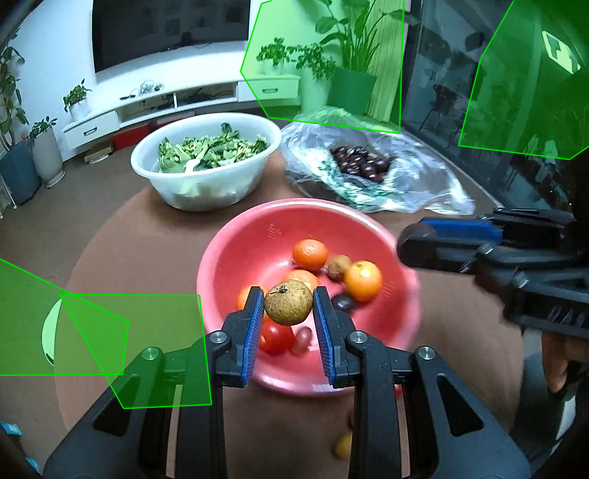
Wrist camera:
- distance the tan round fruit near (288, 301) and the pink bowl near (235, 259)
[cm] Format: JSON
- {"answer_cm": 11.4}
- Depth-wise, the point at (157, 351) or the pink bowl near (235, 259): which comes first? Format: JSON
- {"answer": "point at (157, 351)"}
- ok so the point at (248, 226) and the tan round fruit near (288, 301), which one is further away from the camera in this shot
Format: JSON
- {"answer": "point at (248, 226)"}
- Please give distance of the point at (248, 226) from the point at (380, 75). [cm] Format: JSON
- {"answer_cm": 245.9}
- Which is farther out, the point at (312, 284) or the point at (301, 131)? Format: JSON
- {"answer": "point at (301, 131)"}
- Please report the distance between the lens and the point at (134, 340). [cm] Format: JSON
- {"answer_cm": 17.5}
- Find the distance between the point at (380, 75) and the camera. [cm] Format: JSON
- {"answer_cm": 175.9}
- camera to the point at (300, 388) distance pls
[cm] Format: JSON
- {"answer_cm": 12.1}
